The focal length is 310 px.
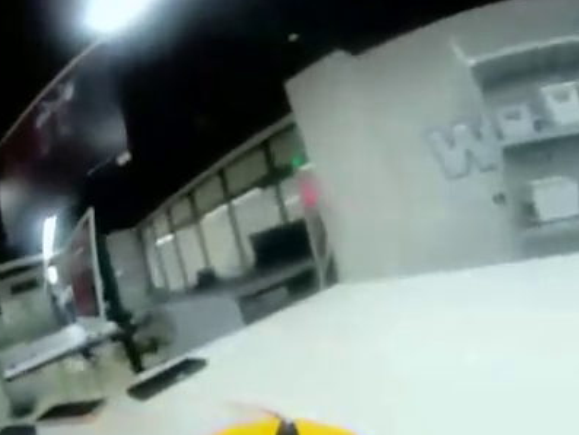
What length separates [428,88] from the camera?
2.335m

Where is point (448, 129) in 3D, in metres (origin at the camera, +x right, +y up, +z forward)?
(1.307, 0.793, 2.279)

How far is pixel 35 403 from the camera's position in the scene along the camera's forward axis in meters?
1.978

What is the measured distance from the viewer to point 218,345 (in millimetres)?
695

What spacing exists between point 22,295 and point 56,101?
425.0 cm

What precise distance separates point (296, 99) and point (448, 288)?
2.650m

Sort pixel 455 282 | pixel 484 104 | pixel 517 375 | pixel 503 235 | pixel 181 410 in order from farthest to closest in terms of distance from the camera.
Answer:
pixel 503 235, pixel 484 104, pixel 455 282, pixel 181 410, pixel 517 375

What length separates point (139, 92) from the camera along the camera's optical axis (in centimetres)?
254.1

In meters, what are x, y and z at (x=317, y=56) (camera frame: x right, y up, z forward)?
(0.267, 1.567, 2.679)

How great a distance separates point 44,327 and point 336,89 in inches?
184.26

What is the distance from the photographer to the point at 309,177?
9.590ft

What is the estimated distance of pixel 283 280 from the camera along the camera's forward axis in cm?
251.6

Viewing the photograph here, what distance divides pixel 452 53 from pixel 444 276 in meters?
2.299

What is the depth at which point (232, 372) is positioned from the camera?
1.606 ft

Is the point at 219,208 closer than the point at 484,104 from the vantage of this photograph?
No

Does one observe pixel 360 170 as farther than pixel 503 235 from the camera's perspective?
Yes

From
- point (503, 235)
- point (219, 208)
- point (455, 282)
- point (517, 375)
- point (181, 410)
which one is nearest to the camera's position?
point (517, 375)

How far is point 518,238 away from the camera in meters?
1.957

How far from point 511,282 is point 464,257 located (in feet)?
6.259

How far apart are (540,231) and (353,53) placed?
87.71 inches

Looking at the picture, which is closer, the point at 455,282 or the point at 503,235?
the point at 455,282

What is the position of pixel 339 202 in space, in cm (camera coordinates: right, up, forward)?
(44.5, 14.4, 276.8)

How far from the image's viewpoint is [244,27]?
2.109 meters
